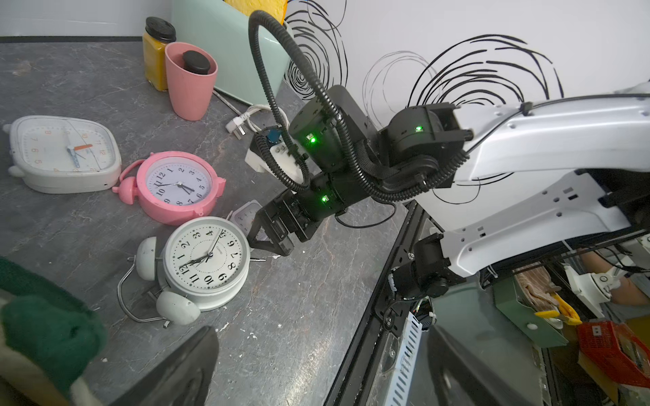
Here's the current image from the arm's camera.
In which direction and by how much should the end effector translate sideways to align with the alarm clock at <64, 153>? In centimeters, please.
For the alarm clock at <64, 153>: 32.7 cm left.

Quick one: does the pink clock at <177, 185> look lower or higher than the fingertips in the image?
In the image, the pink clock at <177, 185> appears higher than the fingertips.

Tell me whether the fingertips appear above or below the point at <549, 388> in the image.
In the image, the fingertips are above the point at <549, 388>.

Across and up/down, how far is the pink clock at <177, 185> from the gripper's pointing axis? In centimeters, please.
Shift 22.2 cm left and 4.3 cm down.

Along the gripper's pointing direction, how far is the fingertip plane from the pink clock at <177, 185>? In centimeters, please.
25.9 cm more.

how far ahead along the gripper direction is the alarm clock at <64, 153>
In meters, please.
Looks like 0.222 m.

